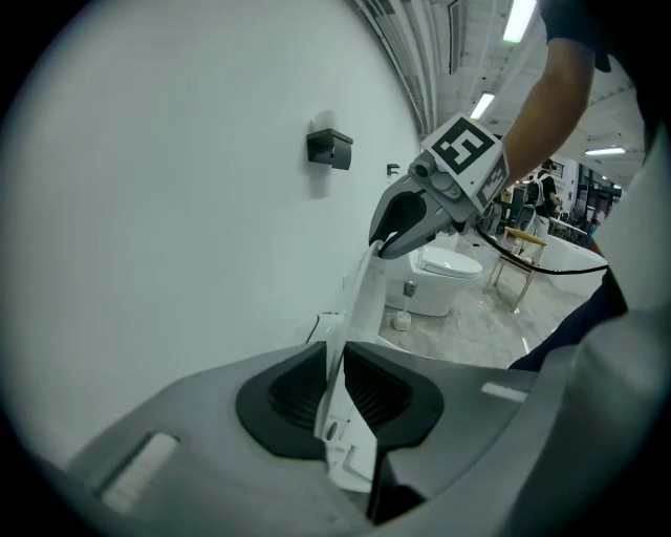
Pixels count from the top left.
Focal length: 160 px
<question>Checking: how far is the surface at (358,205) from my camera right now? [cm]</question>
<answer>94.6 cm.</answer>
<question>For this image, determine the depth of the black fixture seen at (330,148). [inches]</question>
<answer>18.9 in.</answer>
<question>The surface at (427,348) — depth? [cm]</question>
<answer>86.8 cm.</answer>
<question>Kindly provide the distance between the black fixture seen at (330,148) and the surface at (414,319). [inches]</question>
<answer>47.1 in.</answer>
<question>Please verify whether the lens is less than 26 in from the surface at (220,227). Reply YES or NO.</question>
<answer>YES.</answer>
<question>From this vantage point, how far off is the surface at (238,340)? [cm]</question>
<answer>42.7 cm.</answer>
